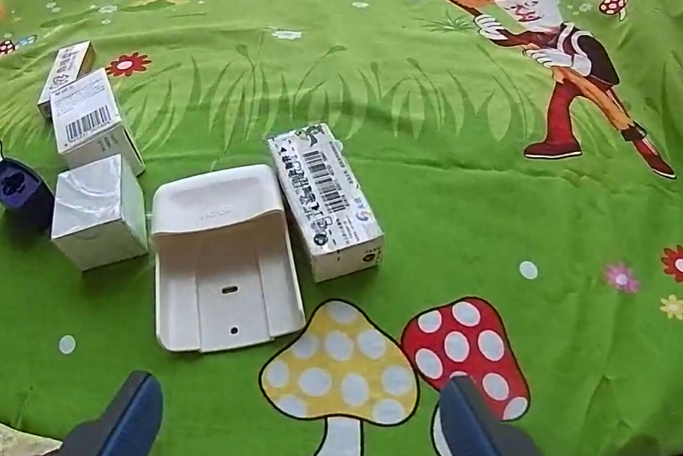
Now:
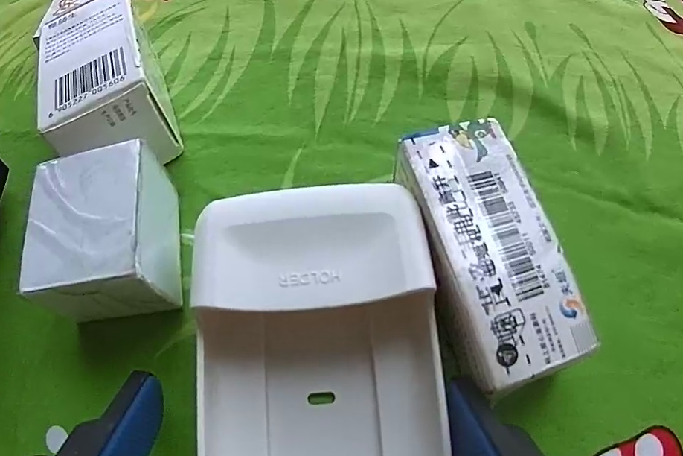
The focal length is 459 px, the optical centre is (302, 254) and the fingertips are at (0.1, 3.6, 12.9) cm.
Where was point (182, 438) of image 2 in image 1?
[148, 321]
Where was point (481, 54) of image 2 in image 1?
[333, 89]
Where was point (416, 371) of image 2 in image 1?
[283, 268]
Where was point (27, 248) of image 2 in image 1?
[55, 217]
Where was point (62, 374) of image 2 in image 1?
[71, 303]
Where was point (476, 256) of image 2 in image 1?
[304, 192]
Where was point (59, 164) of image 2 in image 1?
[72, 172]
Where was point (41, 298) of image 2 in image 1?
[64, 243]
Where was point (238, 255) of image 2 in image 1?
[175, 206]
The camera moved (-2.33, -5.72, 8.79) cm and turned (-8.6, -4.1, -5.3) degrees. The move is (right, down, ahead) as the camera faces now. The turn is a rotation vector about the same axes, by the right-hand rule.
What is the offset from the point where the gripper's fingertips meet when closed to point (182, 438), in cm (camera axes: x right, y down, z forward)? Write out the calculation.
In image 1: (148, 321)
Lens distortion: large, but it has little effect on this depth
With the camera's turn undone = (148, 321) rotated by (8.6, 4.1, 5.3) degrees = (183, 238)
Parallax in y = 238 - 438 = -200 px
Pixels from centre = 238 - 254 = -16 px
Depth = (focal length * move down - pixels from centre * move ahead) / parallax = (459 * (-5.72) - (-16) * 8.79) / (-200) = (-2625.48 - (-140.64)) / (-200) = -2484.84 / (-200) = 12.4 cm
Right of the camera ≈ -3.5 cm
Down from the camera ≈ 5.4 cm
Offset = (right, down, depth) - fingertips = (-3.5, 5.4, 12.4) - (0.1, 3.6, 12.9) = (-3.6, 1.8, -0.5) cm
Between the fingers? maybe
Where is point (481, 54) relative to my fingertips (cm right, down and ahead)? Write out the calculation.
In image 1: (333, 89)
Lens distortion: too large to triangulate
Depth by eye ≈ 16.5 cm
Right of the camera ≈ 7.3 cm
Down from the camera ≈ -8.2 cm
Offset = (right, down, depth) - fingertips = (7.3, -8.2, 16.5) - (0.1, 3.6, 12.9) = (7.2, -11.8, 3.6) cm
Between the fingers? no
